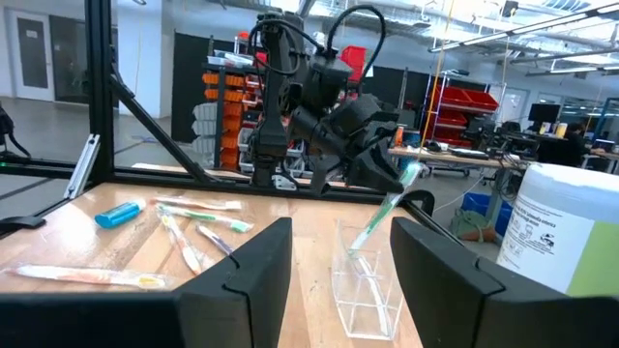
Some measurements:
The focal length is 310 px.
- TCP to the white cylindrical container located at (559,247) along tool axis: 13.8 centimetres
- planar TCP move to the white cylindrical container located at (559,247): 20.9 centimetres to the right, then 10.0 centimetres down
